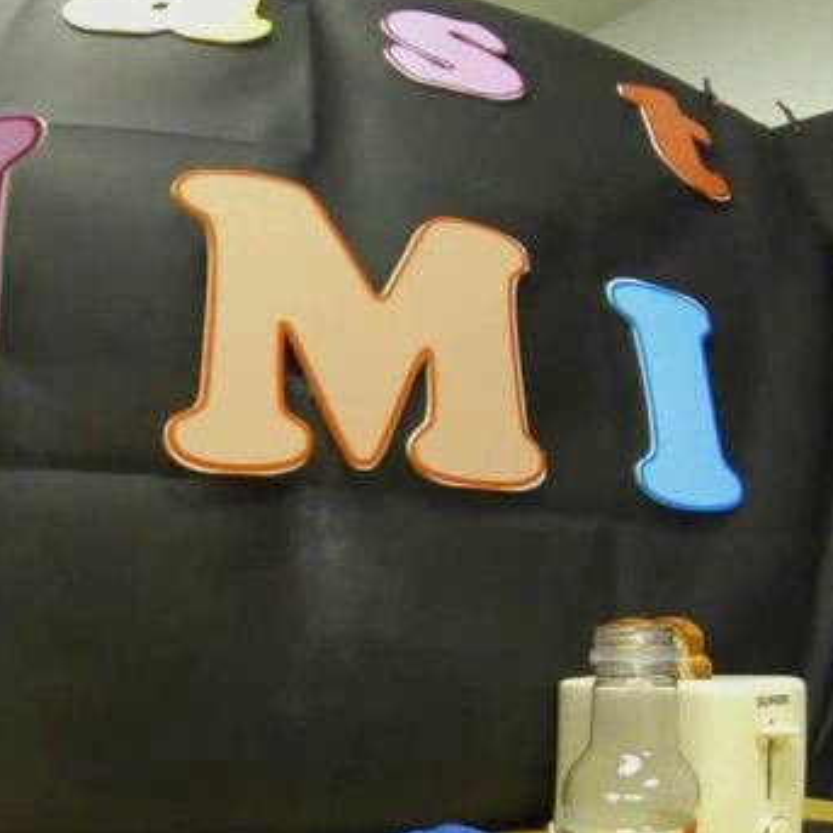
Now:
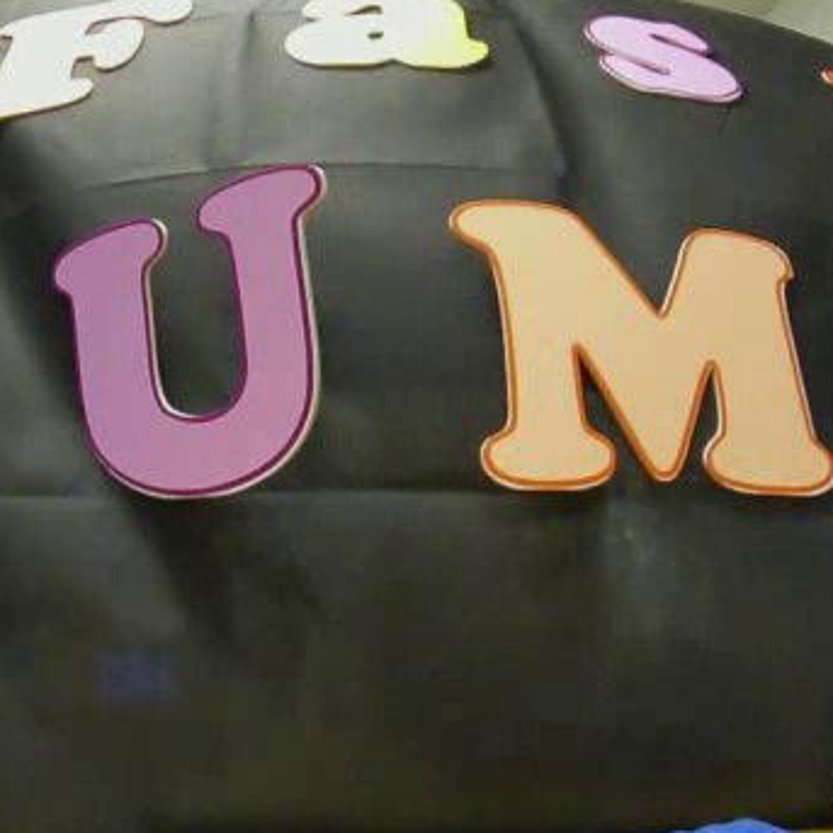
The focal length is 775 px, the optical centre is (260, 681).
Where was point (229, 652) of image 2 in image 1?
out of view
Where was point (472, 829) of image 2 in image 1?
out of view
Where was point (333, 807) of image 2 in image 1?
[0, 821]
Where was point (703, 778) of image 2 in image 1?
[398, 782]
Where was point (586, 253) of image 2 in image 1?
[312, 230]
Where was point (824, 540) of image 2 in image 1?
[528, 536]
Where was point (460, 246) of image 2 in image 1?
[178, 214]
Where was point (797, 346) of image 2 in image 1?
[521, 339]
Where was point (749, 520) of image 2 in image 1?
[450, 514]
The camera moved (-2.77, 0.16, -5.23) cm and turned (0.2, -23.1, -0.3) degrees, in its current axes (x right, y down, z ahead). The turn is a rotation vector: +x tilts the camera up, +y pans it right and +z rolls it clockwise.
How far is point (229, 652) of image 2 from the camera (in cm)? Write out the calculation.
In image 1: out of view, so can't triangulate
Estimated depth ≈ 65.7 cm
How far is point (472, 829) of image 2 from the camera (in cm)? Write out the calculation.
In image 1: out of view, so can't triangulate
Estimated depth ≈ 64.7 cm
